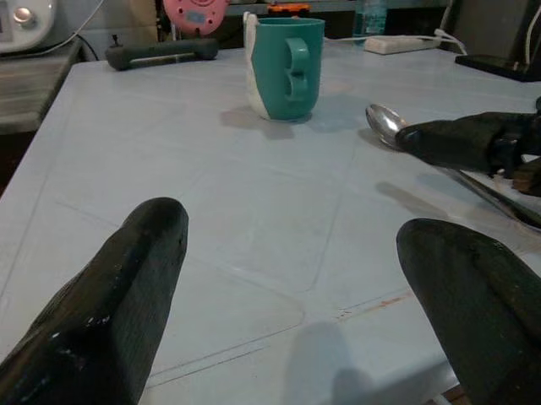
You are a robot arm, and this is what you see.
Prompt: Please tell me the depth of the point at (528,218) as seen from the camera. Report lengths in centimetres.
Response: 22.6

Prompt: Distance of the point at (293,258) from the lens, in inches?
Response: 7.9

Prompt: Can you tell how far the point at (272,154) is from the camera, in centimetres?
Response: 31.3

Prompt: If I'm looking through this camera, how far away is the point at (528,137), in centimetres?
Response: 21.0

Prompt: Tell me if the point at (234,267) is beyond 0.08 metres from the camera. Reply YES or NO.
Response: YES

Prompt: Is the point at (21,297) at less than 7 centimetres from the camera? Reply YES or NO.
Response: NO

